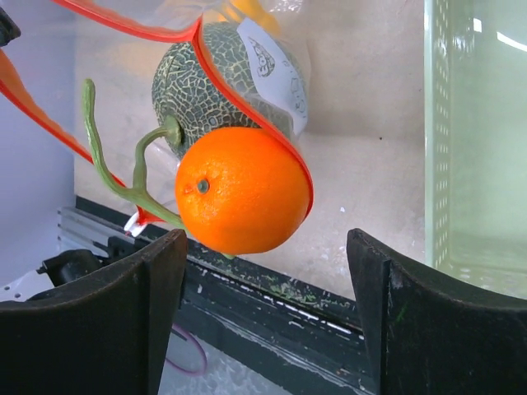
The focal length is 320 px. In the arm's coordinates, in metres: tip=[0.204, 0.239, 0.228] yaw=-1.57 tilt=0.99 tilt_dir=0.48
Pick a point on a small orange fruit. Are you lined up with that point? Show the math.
Small orange fruit: at (244, 197)
Where the gripper would land, going straight down: (291, 230)
Error right in the picture ~ -0.014 m
Error up in the picture ~ 0.017 m
Picture right, in the arm's axes = (cos(yaw), sin(yaw)) = (cos(-1.57), sin(-1.57)) = (0.001, -1.000)
Picture up, in the arm's axes = (-sin(yaw), cos(yaw)) = (1.000, 0.001)
Move = error right * picture right + error up * picture up = -0.014 * (0.001, -1.000) + 0.017 * (1.000, 0.001) = (0.017, 0.014) m
Target = tip + move = (0.204, 0.239) + (0.017, 0.014) = (0.221, 0.253) m
Length of the move = sqrt(0.017**2 + 0.014**2) = 0.022 m
Lined up (within 0.02 m)? 0.022 >= 0.02, so no
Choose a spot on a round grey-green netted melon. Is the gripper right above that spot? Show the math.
Round grey-green netted melon: at (185, 95)
Where the gripper would land, going straight down: (291, 230)
Error right in the picture ~ -0.079 m
Error up in the picture ~ 0.081 m
Picture right, in the arm's axes = (cos(yaw), sin(yaw)) = (cos(-1.57), sin(-1.57)) = (0.001, -1.000)
Picture up, in the arm's axes = (-sin(yaw), cos(yaw)) = (1.000, 0.001)
Move = error right * picture right + error up * picture up = -0.079 * (0.001, -1.000) + 0.081 * (1.000, 0.001) = (0.081, 0.079) m
Target = tip + move = (0.204, 0.239) + (0.081, 0.079) = (0.285, 0.318) m
Length of the move = sqrt(0.081**2 + 0.079**2) = 0.113 m
Lined up (within 0.02 m)? 0.113 >= 0.02, so no
